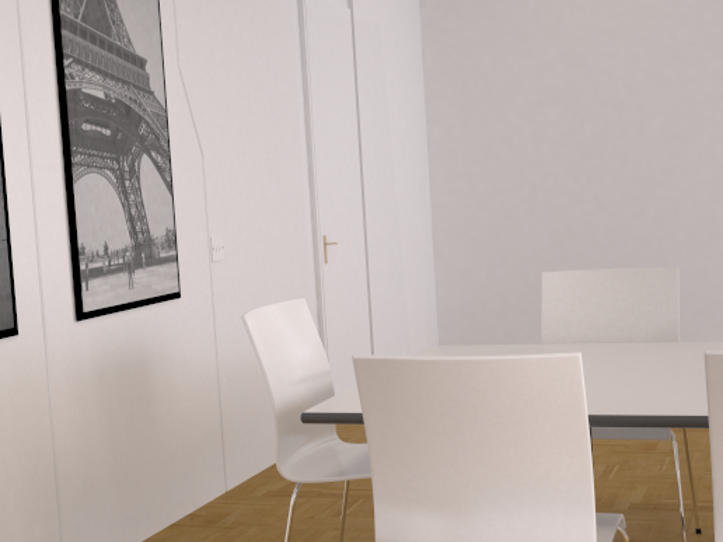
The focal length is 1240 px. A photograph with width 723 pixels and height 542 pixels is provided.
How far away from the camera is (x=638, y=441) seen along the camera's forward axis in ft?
19.4

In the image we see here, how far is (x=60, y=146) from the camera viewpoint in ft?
13.8

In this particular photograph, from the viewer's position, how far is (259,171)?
19.1ft

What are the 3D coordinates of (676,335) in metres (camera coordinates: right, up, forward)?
(1.07, -0.22, 4.33)

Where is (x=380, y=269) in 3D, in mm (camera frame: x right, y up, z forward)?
(118, 9, 7999)

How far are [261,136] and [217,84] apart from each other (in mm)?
492

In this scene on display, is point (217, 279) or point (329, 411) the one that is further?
point (217, 279)

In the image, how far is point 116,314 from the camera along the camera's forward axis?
4.51m

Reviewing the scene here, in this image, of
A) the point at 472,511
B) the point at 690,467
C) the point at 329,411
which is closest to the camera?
the point at 472,511

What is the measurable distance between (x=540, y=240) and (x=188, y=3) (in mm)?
4368

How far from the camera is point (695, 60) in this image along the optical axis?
8.51 meters

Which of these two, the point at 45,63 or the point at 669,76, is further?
the point at 669,76

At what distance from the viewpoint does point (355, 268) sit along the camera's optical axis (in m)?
7.47

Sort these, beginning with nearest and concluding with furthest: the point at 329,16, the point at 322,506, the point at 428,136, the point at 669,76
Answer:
the point at 322,506, the point at 329,16, the point at 669,76, the point at 428,136

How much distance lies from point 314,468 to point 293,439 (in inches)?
4.8

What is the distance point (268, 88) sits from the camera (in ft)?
19.5

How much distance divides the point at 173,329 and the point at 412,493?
243 centimetres

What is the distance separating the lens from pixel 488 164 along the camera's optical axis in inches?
355

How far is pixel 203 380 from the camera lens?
5.17 metres

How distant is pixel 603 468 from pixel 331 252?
7.46ft

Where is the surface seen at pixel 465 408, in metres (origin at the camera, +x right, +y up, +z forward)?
(0.21, -0.28, 2.54)

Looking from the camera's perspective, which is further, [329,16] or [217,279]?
[329,16]

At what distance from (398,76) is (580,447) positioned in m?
6.24
